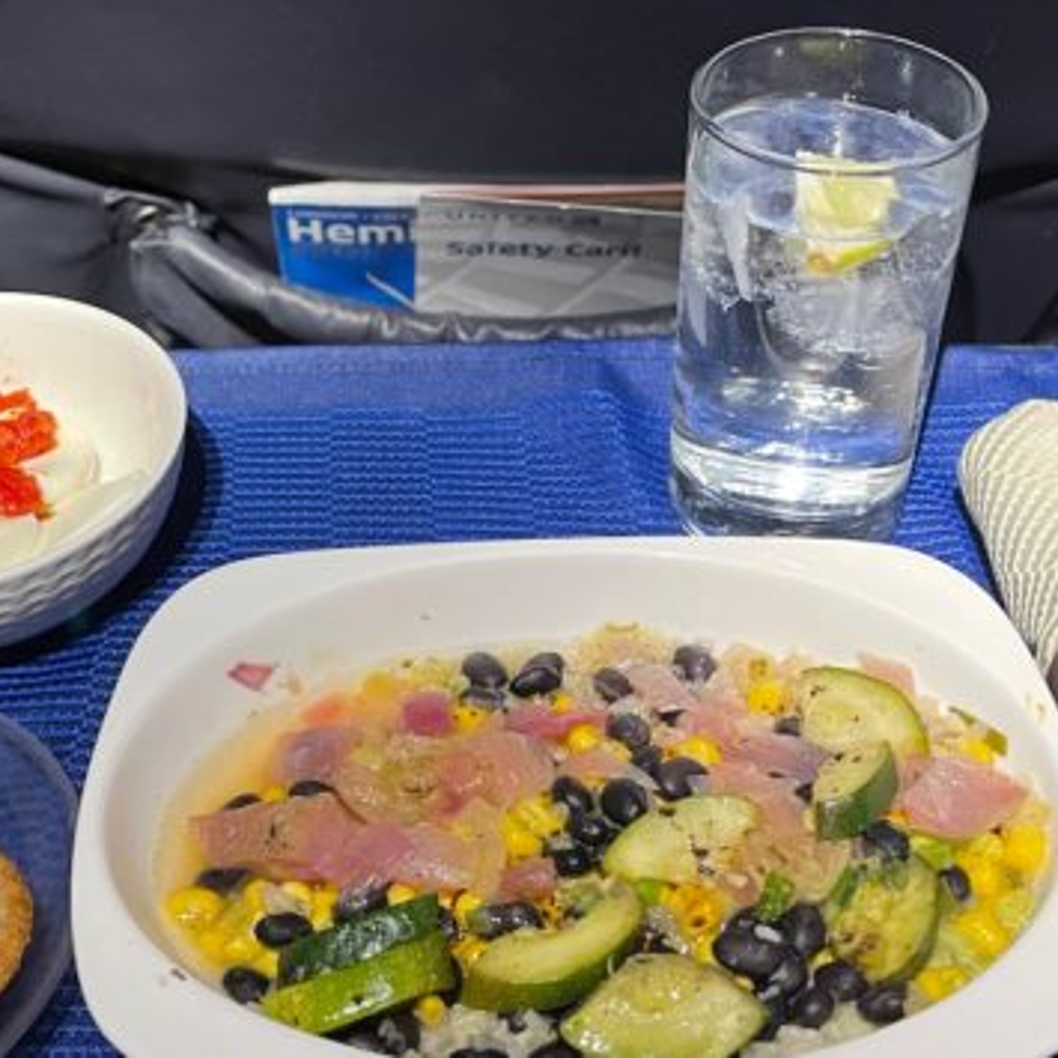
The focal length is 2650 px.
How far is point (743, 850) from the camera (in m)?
0.53
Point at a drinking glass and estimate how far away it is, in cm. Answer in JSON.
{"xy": [815, 275], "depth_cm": 57.1}
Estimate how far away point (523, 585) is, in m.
0.57
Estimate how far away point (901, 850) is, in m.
0.53
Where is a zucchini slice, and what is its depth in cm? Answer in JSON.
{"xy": [365, 987], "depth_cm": 50.2}
